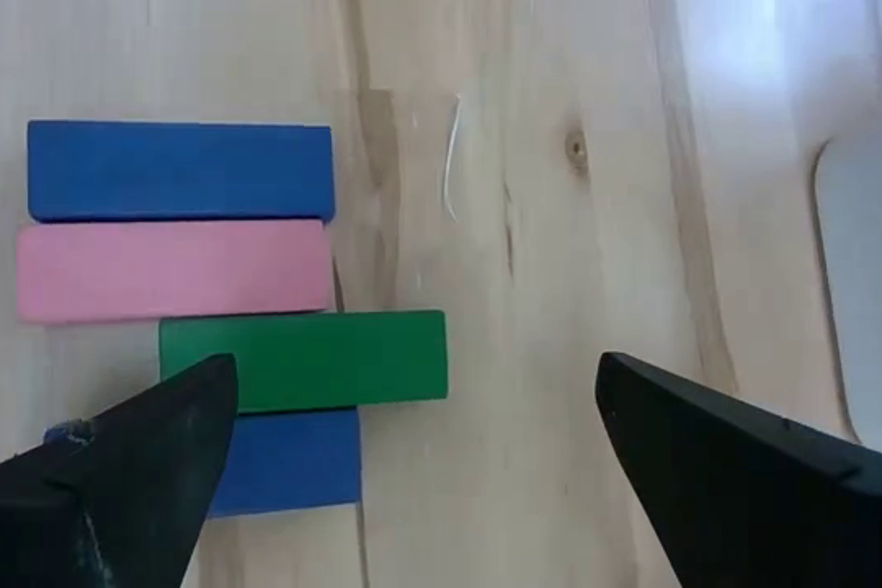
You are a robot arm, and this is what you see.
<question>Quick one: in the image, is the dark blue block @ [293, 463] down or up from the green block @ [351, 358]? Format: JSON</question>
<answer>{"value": "down"}</answer>
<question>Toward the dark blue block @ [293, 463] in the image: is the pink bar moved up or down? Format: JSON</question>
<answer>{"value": "down"}</answer>
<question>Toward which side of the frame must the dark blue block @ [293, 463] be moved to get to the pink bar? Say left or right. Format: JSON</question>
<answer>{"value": "left"}</answer>
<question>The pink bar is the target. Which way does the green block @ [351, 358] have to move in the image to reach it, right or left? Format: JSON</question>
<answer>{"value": "left"}</answer>
